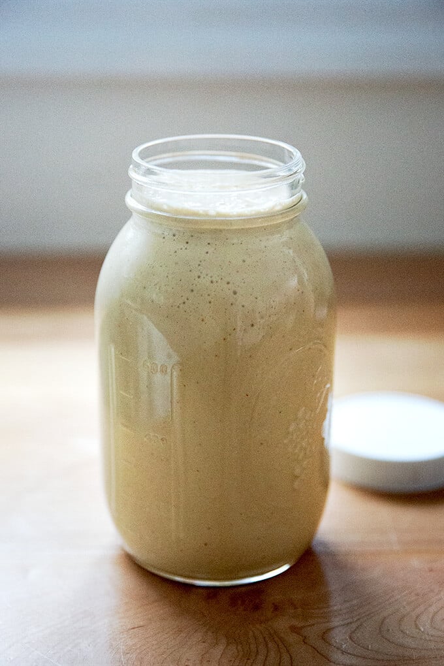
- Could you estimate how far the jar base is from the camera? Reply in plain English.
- The estimated depth of the jar base from the camera is 531 mm.
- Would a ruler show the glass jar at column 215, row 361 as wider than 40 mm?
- yep
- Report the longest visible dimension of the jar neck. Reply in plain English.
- A ruler laid along the jar neck would read about 69 mm.
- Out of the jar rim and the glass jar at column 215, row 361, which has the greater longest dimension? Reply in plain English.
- By real-world size, the winner out of the jar rim and the glass jar at column 215, row 361 is the glass jar.
